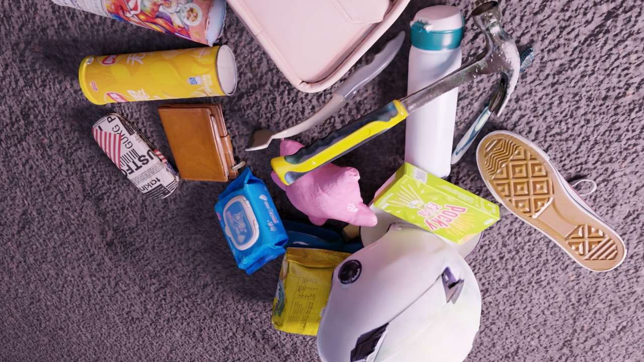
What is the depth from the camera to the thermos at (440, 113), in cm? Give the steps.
Edges: (439, 5), (426, 170)
Real size parallel to the image plane: about 21.9 cm
Size in pixels = sqrt((439 - 426)^2 + (170 - 5)^2) = 166 px
Focal length: about 460 px
Depth = focal length * real size / size in pixels = 460 * 21.9 / 166 = 60.7 cm
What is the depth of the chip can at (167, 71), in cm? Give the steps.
Edges: (79, 82), (236, 69)
Real size parallel to the image plane: about 22.6 cm
Size in pixels = sqrt((236 - 79)^2 + (82 - 69)^2) = 158 px
Depth = focal length * real size / size in pixels = 460 * 22.6 / 158 = 65.8 cm
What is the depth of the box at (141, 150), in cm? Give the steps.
Edges: (99, 119), (172, 192)
Real size parallel to the image plane: about 17.1 cm
Size in pixels = sqrt((172 - 99)^2 + (192 - 119)^2) = 103 px
Depth = focal length * real size / size in pixels = 460 * 17.1 / 103 = 76.4 cm
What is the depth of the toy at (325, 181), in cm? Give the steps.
Edges: (271, 171), (377, 220)
Real size parallel to the image plane: about 17.4 cm
Size in pixels = sqrt((377 - 271)^2 + (220 - 171)^2) = 117 px
Depth = focal length * real size / size in pixels = 460 * 17.4 / 117 = 68.4 cm
